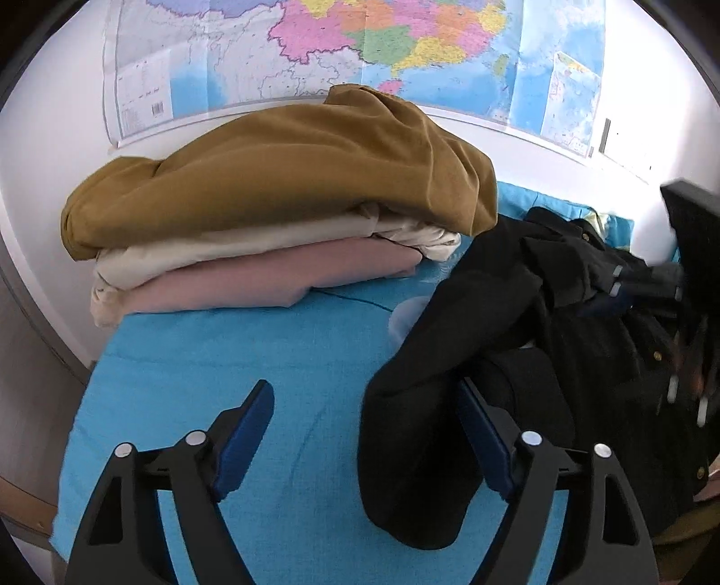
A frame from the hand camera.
closer to camera (point (330, 207) vs point (326, 293)):
point (330, 207)
closer to camera (point (271, 425) vs point (441, 92)):
point (271, 425)
closer to camera (point (335, 403) vs point (244, 438)):
point (244, 438)
depth at point (201, 399):
6.0 inches
distance between point (330, 207) and point (201, 399):
6.0 inches
point (271, 425)–point (441, 92) distance:
17.0 inches
